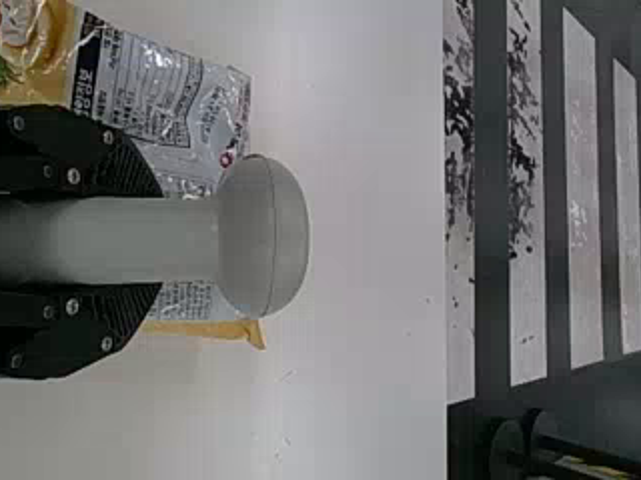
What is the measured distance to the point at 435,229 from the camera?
0.477m

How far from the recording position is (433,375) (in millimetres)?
463

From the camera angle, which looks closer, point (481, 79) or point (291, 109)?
point (291, 109)

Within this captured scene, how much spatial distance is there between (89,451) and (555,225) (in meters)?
2.762

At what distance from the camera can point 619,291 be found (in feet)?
10.662

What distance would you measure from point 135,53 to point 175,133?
4.3 cm

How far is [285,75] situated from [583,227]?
3.015 metres

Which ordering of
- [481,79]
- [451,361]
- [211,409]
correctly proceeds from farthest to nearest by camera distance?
[481,79] → [451,361] → [211,409]

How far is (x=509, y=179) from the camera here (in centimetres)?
221.3

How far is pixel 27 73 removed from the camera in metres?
0.181

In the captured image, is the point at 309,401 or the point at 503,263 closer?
the point at 309,401

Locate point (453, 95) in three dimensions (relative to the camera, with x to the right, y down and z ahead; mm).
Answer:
(576, -633, 1917)

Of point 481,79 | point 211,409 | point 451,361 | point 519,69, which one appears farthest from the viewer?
point 519,69

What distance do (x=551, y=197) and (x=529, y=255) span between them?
1.469ft

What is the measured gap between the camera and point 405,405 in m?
0.431

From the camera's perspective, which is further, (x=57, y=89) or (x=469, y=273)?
(x=469, y=273)

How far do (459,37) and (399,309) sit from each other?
6.249 ft

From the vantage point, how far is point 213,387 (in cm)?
29.6

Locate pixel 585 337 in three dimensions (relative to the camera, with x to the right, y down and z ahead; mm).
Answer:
(1649, 606, 2787)

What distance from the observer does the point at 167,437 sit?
0.897 ft

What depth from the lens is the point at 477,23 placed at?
82.03 inches

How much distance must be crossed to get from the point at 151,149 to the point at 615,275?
3.711 meters

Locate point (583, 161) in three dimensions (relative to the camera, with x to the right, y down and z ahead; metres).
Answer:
(1.704, -0.515, 2.897)
